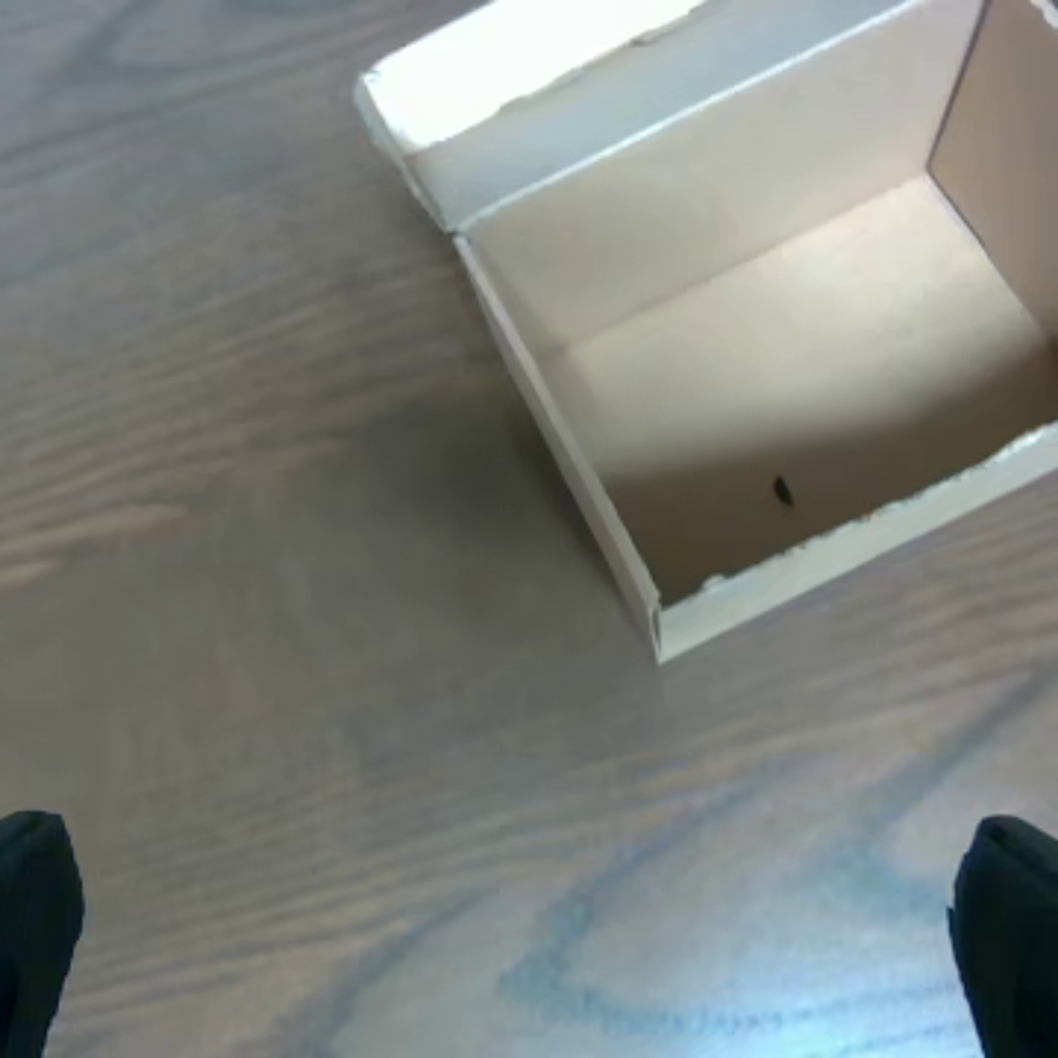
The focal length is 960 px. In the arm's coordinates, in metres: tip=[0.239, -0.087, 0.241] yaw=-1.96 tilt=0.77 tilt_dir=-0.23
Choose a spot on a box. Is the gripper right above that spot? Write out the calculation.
Box: at (862, 263)
Going straight down, the gripper lands at: (613, 840)
Gap right in the image ≈ 0.105 m
Gap up in the image ≈ 0.219 m
Image right, in the arm's axes = (cos(yaw), sin(yaw)) = (cos(-1.96), sin(-1.96)) = (-0.379, -0.925)
Image up, in the arm's axes = (-sin(yaw), cos(yaw)) = (0.925, -0.379)
Move = gap right * image right + gap up * image up = 0.105 * (-0.379, -0.925) + 0.219 * (0.925, -0.379) = (0.163, -0.180) m
Goal = tip + move = (0.239, -0.087) + (0.163, -0.180) = (0.402, -0.267) m
Distance to move = sqrt(0.163^2 + (-0.180)^2) = 0.243 m
Lined up (within 0.02 m)? 0.243 >= 0.02, so no
